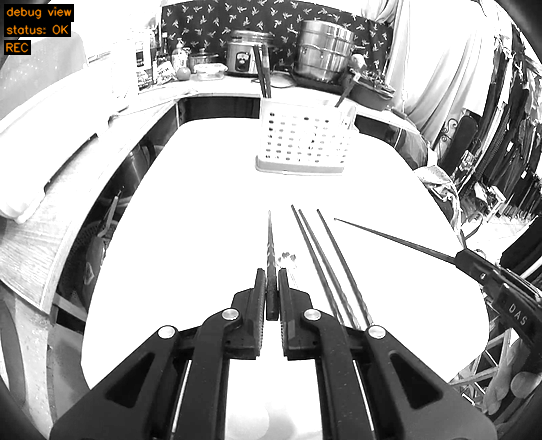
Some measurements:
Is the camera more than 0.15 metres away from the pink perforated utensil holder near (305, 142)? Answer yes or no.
yes

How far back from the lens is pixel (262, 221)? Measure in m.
0.314 metres

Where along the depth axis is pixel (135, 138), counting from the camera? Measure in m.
0.338 metres

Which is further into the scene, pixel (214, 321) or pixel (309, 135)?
pixel (309, 135)

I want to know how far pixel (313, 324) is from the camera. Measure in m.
0.069 metres

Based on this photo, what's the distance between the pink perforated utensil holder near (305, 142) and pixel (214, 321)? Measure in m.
0.342 metres

